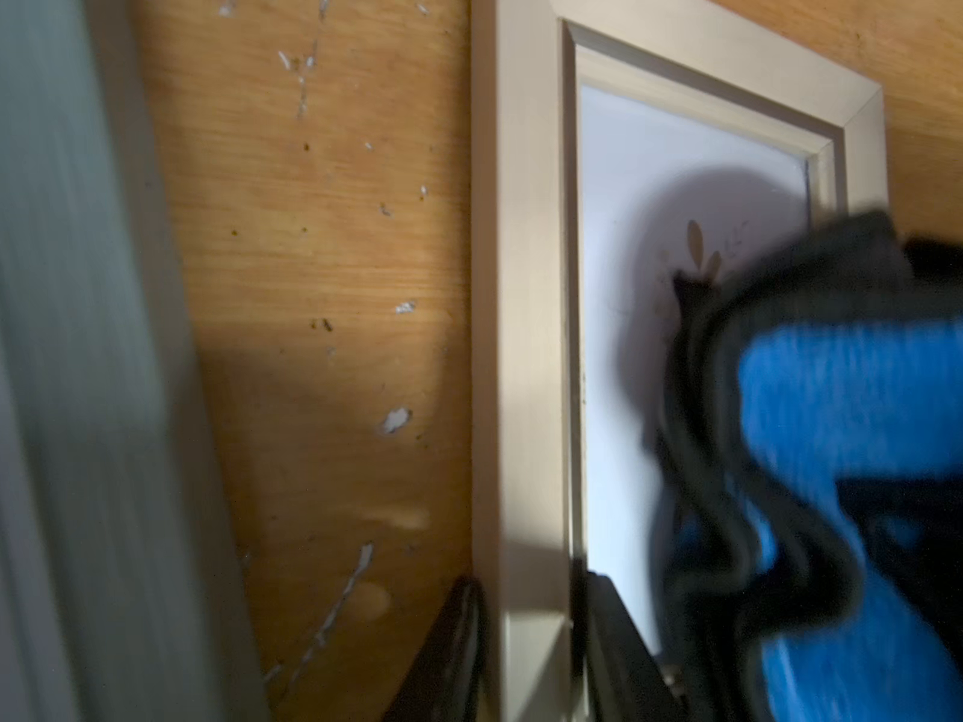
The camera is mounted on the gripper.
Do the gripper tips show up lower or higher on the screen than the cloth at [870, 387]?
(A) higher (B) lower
B
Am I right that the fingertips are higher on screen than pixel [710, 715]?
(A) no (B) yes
B
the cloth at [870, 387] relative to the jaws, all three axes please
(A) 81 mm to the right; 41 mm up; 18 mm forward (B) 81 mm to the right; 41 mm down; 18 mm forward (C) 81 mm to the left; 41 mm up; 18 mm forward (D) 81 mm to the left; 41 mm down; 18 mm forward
A
